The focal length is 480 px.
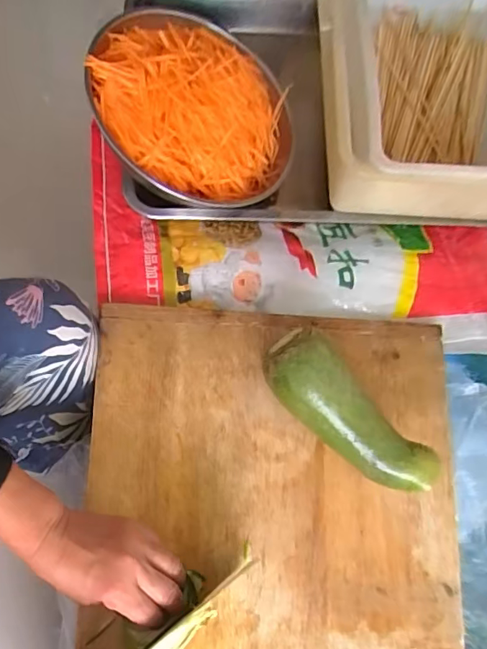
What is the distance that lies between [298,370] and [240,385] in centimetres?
7.8

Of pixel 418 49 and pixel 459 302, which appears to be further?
pixel 418 49

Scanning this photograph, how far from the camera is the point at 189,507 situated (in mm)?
449

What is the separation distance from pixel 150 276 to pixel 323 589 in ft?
1.23

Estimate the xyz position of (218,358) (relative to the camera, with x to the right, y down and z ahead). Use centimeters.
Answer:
(-3.1, 4.2, 52.7)

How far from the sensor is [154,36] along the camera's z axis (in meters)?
0.60

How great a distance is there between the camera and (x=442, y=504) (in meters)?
0.52

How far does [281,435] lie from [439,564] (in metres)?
0.20

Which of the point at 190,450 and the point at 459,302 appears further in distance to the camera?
the point at 459,302

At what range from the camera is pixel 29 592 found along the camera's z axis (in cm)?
84.0

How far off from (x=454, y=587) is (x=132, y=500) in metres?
0.33

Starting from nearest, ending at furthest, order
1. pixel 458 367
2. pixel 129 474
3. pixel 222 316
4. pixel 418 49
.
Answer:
pixel 129 474, pixel 222 316, pixel 458 367, pixel 418 49

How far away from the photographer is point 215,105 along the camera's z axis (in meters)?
0.57

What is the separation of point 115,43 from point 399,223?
375 mm

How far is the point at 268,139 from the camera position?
0.64 m

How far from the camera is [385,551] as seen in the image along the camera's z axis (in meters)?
0.48

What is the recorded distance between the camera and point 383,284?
627mm

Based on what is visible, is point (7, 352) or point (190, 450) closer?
point (7, 352)

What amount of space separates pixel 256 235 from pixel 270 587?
0.39m

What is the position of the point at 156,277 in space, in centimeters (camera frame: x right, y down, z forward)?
(-10.3, -4.6, 56.2)

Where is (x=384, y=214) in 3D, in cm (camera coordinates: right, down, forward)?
(14.1, -10.6, 62.6)

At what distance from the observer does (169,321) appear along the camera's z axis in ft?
1.75

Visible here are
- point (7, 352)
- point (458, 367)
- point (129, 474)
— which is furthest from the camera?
point (458, 367)
